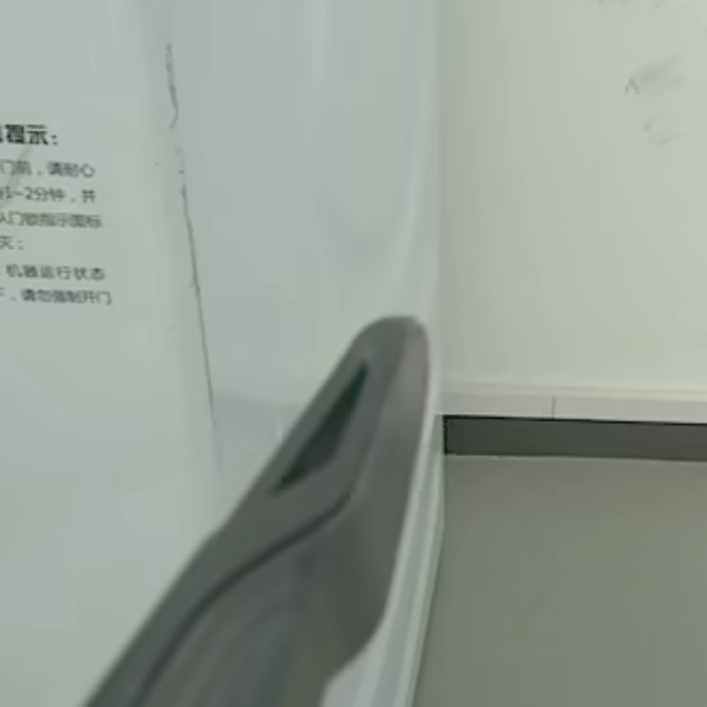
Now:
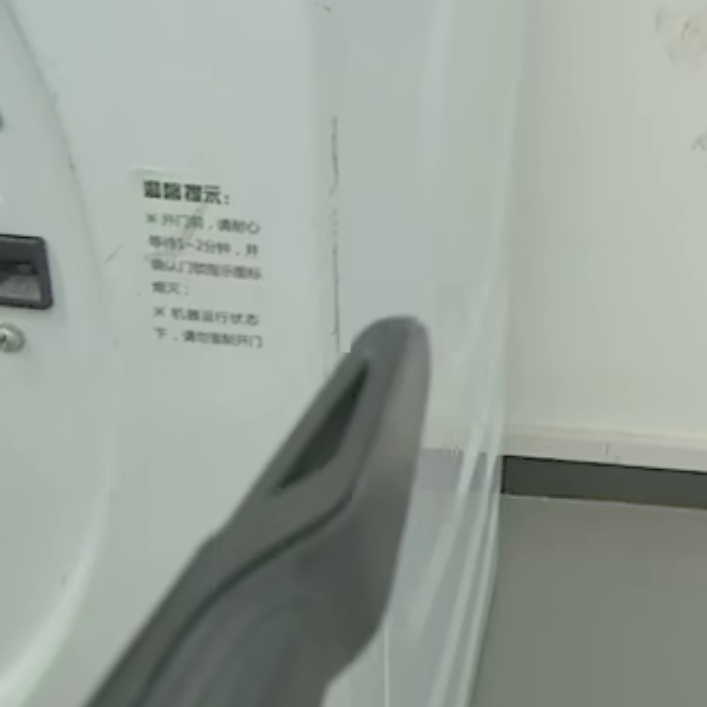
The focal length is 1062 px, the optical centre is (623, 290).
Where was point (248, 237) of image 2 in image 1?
[82, 181]
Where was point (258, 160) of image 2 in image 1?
[84, 94]
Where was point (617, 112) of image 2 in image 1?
[544, 57]
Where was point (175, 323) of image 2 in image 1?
[11, 281]
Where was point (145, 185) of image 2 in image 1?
out of view
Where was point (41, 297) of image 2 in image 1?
out of view
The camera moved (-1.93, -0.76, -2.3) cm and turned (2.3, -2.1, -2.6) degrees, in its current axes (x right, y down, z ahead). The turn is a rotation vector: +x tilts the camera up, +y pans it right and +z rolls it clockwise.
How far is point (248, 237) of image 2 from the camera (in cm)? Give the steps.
Match in image 1: (82, 181)
Lens distortion: small
Without the rotation = (82, 181) rotated by (-2.3, 2.1, 2.6) degrees = (136, 202)
Parallax in x = 136 - 248 = -112 px
Pixels from centre = 136 - 623 = -487 px
Depth = (focal length · move right - pixels from centre · move ahead) / parallax = (1062 · (-1.93) - (-487) · (-2.3)) / (-112) = (-2049.66 - 1120.1) / (-112) = -3169.76 / (-112) = 28.3 cm
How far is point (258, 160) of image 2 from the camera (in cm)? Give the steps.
Match in image 1: (84, 94)
Lens distortion: small
Without the rotation = (84, 94) rotated by (-2.3, 2.1, 2.6) degrees = (144, 118)
Parallax in x = 144 - 258 = -114 px
Pixels from centre = 144 - 623 = -479 px
Depth = (focal length · move right - pixels from centre · move ahead) / parallax = (1062 · (-1.93) - (-479) · (-2.3)) / (-114) = (-2049.66 - 1101.7) / (-114) = -3151.36 / (-114) = 27.6 cm
